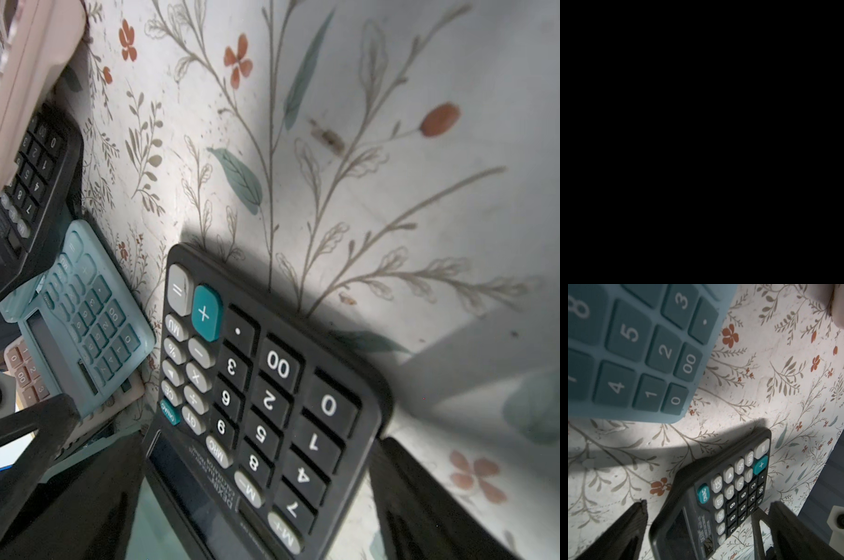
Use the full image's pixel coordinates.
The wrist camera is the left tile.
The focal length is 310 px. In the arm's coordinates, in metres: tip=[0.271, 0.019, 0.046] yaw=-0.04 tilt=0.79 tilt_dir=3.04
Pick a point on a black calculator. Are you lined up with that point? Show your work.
Black calculator: pixel (262, 402)
Spot straight below the gripper: (310, 406)
Error right in the image ~ -0.022 m
Error up in the image ~ -0.011 m
Image right, in the arm's axes = (cos(yaw), sin(yaw)) = (cos(-0.04), sin(-0.04)) = (0.999, -0.040)
Image up, in the arm's axes = (-sin(yaw), cos(yaw)) = (0.040, 0.999)
Move = error right * image right + error up * image up = -0.022 * (0.999, -0.040) + (-0.011) * (0.040, 0.999) = (-0.022, -0.010) m
Target = tip + move = (0.271, 0.019) + (-0.022, -0.010) = (0.249, 0.009) m
Length of the move = sqrt((-0.022)**2 + (-0.010)**2) = 0.024 m
Lined up (within 0.02 m)? 0.024 >= 0.02, so no
